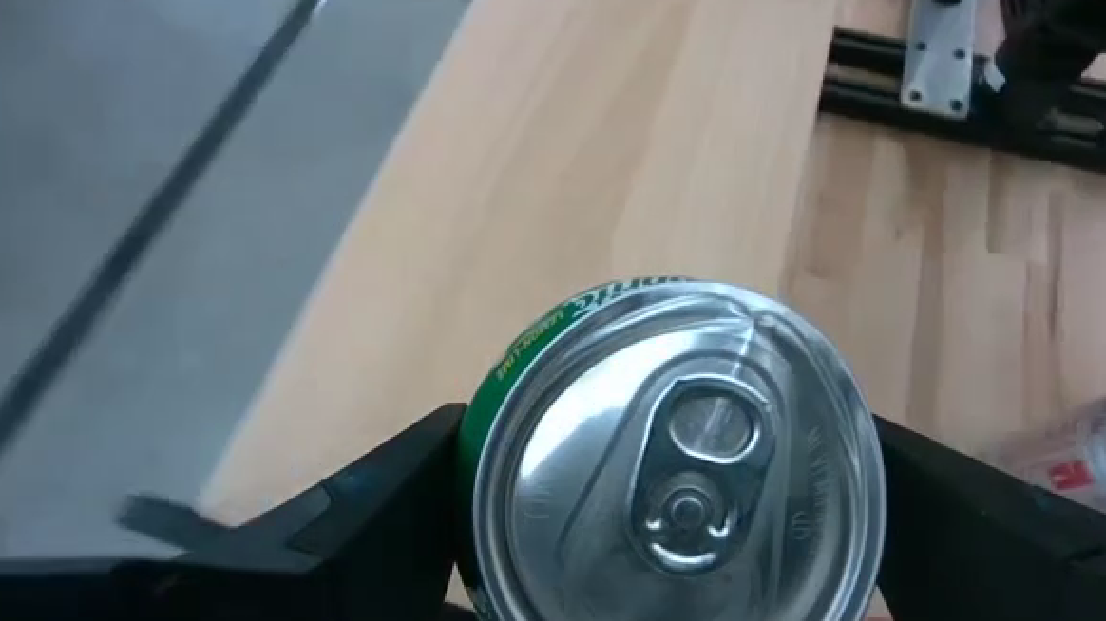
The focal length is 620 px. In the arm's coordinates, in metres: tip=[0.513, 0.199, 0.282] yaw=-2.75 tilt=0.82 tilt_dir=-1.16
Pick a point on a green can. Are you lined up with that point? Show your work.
Green can: pixel (675, 477)
Going straight down, the gripper lands at: (657, 433)
Gap right in the image ≈ 0.001 m
Gap up in the image ≈ -0.014 m
Image right, in the arm's axes = (cos(yaw), sin(yaw)) = (cos(-2.75), sin(-2.75)) = (-0.924, -0.382)
Image up, in the arm's axes = (-sin(yaw), cos(yaw)) = (0.382, -0.924)
Move = gap right × image right + gap up × image up = 0.001 × (-0.924, -0.382) + (-0.014) × (0.382, -0.924) = (-0.006, 0.013) m
Target = tip + move = (0.513, 0.199) + (-0.006, 0.013) = (0.507, 0.212) m
Length of the move = √((-0.006)² + 0.013²) = 0.014 m
Lined up (within 0.02 m)? 0.014 < 0.02, so yes
